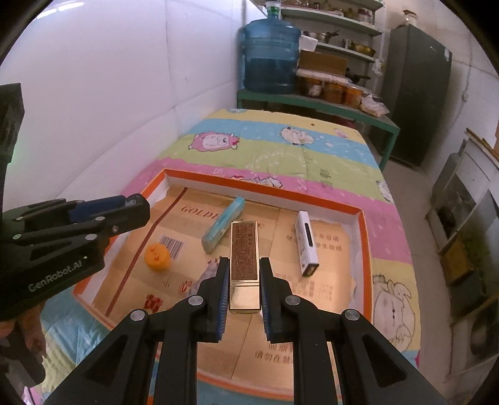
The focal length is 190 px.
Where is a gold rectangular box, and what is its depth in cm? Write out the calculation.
Pixel: (244, 259)
Edge pixels: (230, 267), (259, 267)
Size in pixels = 259 - 230 = 29 px
True size: about 1.8 cm
Distance = focal length * true size / size in pixels = 190 * 1.8 / 29 = 11.8 cm
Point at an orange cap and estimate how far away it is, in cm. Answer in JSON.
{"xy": [157, 256], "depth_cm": 19.1}
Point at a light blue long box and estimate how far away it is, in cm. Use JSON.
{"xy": [223, 227], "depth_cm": 21.4}
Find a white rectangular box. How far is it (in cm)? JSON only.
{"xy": [307, 243], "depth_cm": 19.5}
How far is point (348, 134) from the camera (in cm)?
49.3
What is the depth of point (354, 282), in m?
0.186
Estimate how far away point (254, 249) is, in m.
0.118
